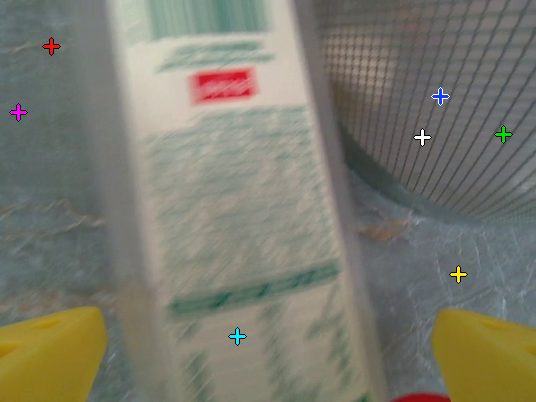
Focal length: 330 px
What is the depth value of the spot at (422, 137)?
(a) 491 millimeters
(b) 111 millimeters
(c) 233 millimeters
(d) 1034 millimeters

b

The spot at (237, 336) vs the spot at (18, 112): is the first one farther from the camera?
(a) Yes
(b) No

b

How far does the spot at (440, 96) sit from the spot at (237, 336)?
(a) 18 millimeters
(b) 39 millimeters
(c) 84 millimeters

c

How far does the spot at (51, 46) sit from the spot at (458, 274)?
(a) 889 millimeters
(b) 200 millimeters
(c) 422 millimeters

b

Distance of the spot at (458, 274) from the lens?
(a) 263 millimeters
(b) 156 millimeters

b

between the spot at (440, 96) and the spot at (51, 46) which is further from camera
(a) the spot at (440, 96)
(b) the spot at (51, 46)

b

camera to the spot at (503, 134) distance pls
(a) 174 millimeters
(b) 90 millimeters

b

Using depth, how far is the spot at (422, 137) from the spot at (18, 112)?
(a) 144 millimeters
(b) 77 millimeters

a

